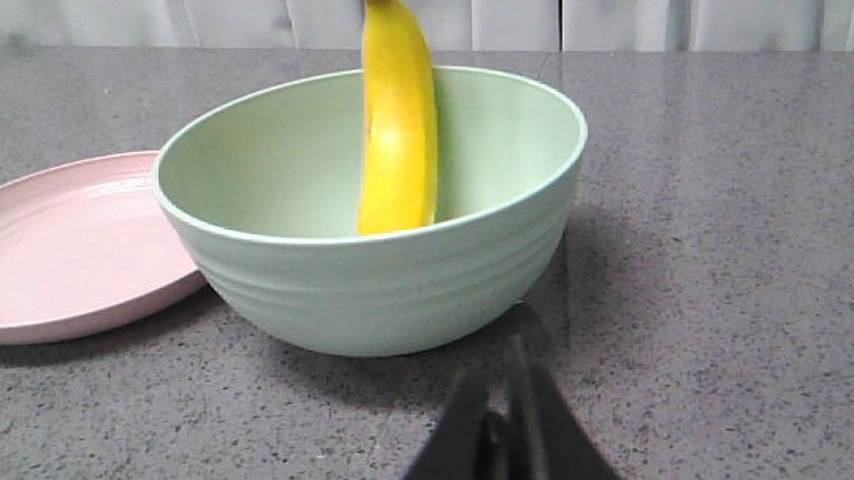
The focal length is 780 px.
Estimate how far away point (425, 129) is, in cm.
40.9
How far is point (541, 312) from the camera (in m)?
0.398
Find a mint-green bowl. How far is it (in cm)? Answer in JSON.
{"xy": [376, 263], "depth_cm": 28.6}
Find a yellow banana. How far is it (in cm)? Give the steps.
Location: (398, 106)
Edge pixels: (364, 95), (435, 95)
Apparent size = 435 − 364 = 71 px
Real size ≈ 3.8 cm
Depth = focal length × real size ÷ apparent size = 780 × 3.8 ÷ 71 = 41.7 cm
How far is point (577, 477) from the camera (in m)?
0.082
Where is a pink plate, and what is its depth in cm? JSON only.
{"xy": [67, 251], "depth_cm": 47.2}
